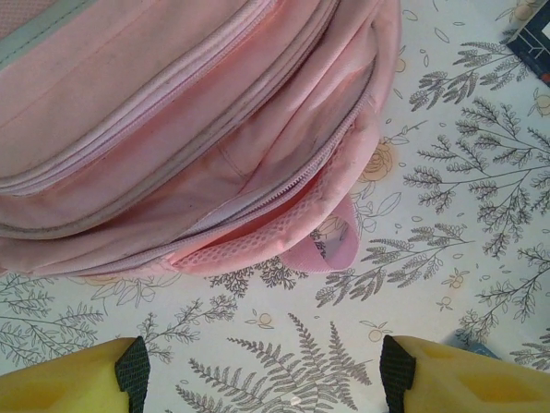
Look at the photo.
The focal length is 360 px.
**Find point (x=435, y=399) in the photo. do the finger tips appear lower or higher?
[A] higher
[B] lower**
[A]

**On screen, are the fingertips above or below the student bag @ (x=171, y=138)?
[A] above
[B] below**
[B]

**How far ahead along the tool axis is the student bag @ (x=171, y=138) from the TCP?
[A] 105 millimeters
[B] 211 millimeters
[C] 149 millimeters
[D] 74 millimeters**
[A]

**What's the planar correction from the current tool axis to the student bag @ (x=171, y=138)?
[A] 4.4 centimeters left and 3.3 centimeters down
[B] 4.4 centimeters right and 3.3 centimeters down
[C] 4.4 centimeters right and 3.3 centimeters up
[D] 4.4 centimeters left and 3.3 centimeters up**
[D]

